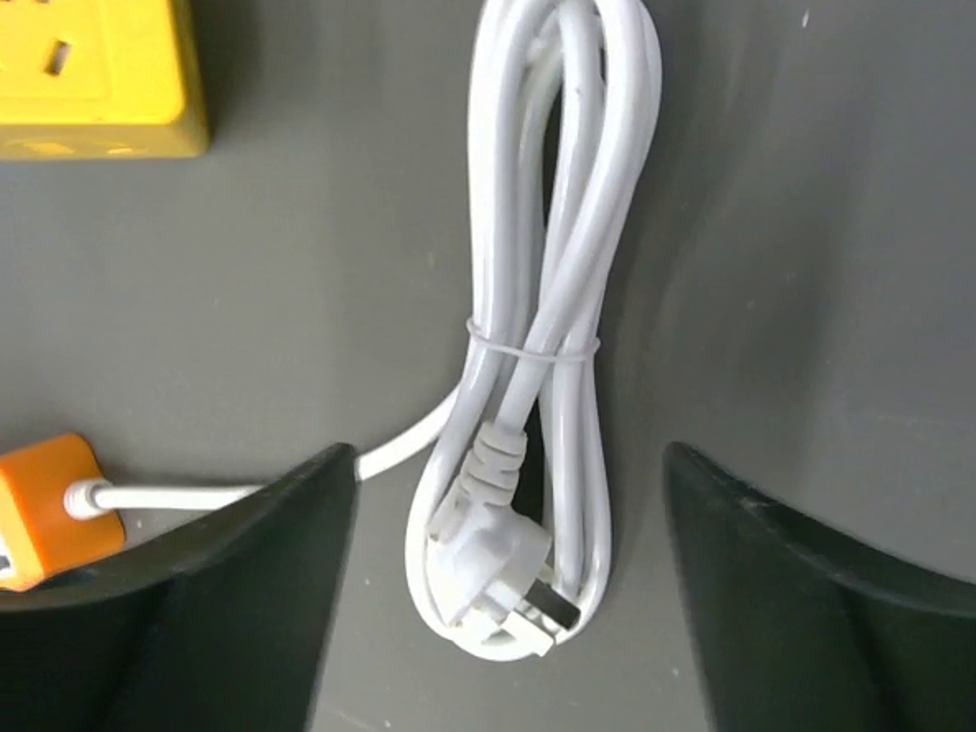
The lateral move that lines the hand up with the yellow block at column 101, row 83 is 9 centimetres left.
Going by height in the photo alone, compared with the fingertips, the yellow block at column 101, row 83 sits higher.
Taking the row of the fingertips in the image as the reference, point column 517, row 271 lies above it.
